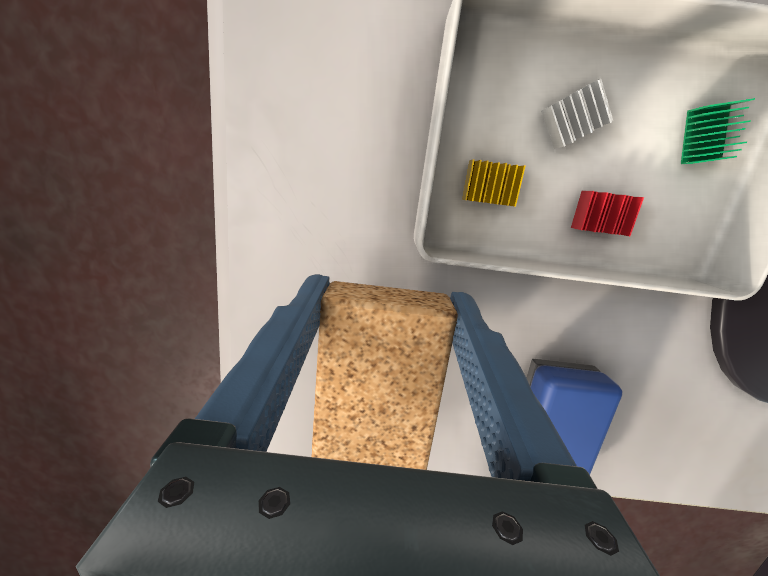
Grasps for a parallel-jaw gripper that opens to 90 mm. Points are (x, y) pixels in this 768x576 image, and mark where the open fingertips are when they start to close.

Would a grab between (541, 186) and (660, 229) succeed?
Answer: Yes

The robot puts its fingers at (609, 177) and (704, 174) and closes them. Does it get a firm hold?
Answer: No

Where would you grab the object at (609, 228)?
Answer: [[540, 194], [661, 222]]

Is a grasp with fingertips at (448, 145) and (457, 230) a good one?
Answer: No

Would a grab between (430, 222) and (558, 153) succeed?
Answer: No

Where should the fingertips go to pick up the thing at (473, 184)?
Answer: [[480, 221], [498, 141]]

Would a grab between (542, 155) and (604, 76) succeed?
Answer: Yes

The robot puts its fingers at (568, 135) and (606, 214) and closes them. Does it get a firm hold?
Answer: No

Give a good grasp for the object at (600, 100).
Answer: [[559, 75], [586, 154]]

